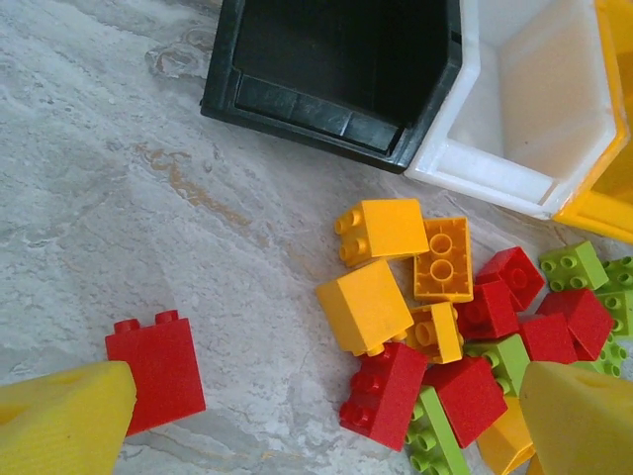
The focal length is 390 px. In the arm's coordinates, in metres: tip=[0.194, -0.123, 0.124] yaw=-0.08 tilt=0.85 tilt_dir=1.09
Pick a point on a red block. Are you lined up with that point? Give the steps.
Red block: at (159, 353)
Spot straight below the gripper: (234, 373)
Error right in the image ≈ -0.037 m
Error up in the image ≈ 0.009 m
Image right, in the arm's axes = (cos(yaw), sin(yaw)) = (cos(-0.08), sin(-0.08)) = (0.997, -0.080)
Image up, in the arm's axes = (-sin(yaw), cos(yaw)) = (0.080, 0.997)
Move = error right × image right + error up × image up = -0.037 × (0.997, -0.080) + 0.009 × (0.080, 0.997) = (-0.036, 0.012) m
Target = tip + move = (0.194, -0.123) + (-0.036, 0.012) = (0.158, -0.111) m
Distance to move = √((-0.036)² + 0.012²) = 0.038 m
Lined up (within 0.02 m)? 0.038 ≥ 0.02, so no
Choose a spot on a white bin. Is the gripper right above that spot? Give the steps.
White bin: at (517, 147)
Spot straight below the gripper: (234, 373)
Error right in the image ≈ 0.205 m
Error up in the image ≈ 0.164 m
Image right, in the arm's axes = (cos(yaw), sin(yaw)) = (cos(-0.08), sin(-0.08)) = (0.997, -0.080)
Image up, in the arm's axes = (-sin(yaw), cos(yaw)) = (0.080, 0.997)
Move = error right × image right + error up × image up = 0.205 × (0.997, -0.080) + 0.164 × (0.080, 0.997) = (0.218, 0.147) m
Target = tip + move = (0.194, -0.123) + (0.218, 0.147) = (0.412, 0.024) m
Distance to move = √(0.218² + 0.147²) = 0.263 m
Lined up (within 0.02 m)? 0.263 ≥ 0.02, so no
